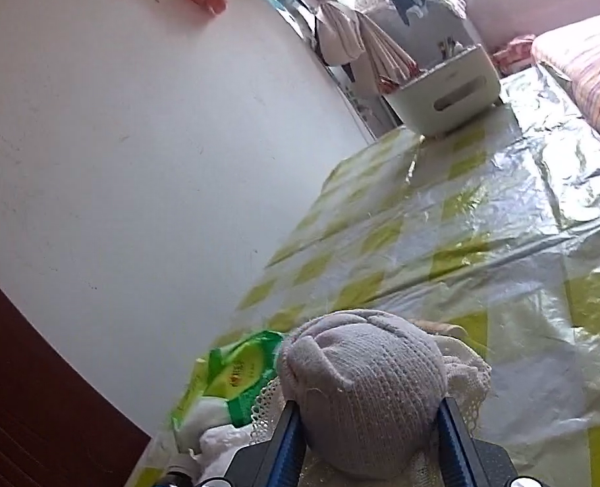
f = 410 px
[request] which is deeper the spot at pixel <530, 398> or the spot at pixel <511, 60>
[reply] spot at pixel <511, 60>
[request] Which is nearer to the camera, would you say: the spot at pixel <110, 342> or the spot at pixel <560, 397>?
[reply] spot at pixel <560, 397>
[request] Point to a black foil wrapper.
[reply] can't see any black foil wrapper
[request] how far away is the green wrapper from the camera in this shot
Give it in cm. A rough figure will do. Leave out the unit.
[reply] 36
